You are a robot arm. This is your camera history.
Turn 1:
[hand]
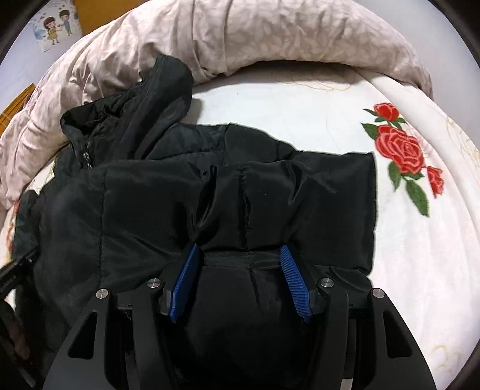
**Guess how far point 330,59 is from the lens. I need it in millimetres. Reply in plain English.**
Seen from the camera, point 330,59 lies at a depth of 244 mm.

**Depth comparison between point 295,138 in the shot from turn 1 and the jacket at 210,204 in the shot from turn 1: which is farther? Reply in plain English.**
Of point 295,138 in the shot from turn 1 and the jacket at 210,204 in the shot from turn 1, the more distant from the viewpoint is point 295,138 in the shot from turn 1.

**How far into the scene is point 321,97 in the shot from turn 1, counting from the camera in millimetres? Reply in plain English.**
Point 321,97 in the shot from turn 1 is at a depth of 243 mm.

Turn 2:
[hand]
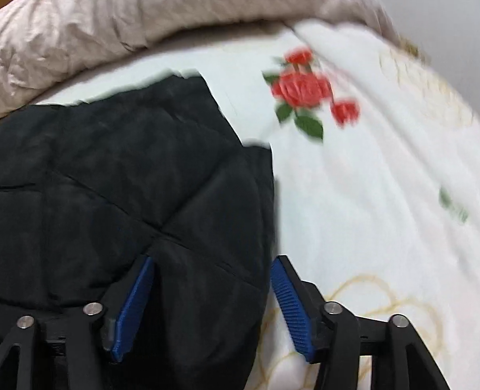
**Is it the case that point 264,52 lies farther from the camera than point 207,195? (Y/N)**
Y

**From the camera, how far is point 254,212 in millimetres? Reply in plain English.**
The z-distance from the camera to point 254,212 is 143 mm.

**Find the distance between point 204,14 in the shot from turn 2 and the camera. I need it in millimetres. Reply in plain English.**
Point 204,14 in the shot from turn 2 has a depth from the camera of 365 mm.

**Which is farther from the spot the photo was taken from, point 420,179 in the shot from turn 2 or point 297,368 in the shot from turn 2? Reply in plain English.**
For point 420,179 in the shot from turn 2 versus point 297,368 in the shot from turn 2, the deeper object is point 420,179 in the shot from turn 2.

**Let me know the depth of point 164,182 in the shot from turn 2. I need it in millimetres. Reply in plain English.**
Point 164,182 in the shot from turn 2 sits 134 mm from the camera.

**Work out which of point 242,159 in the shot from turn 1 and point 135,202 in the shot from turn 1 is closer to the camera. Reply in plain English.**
Looking at point 242,159 in the shot from turn 1 and point 135,202 in the shot from turn 1, the camera sits closer to point 135,202 in the shot from turn 1.

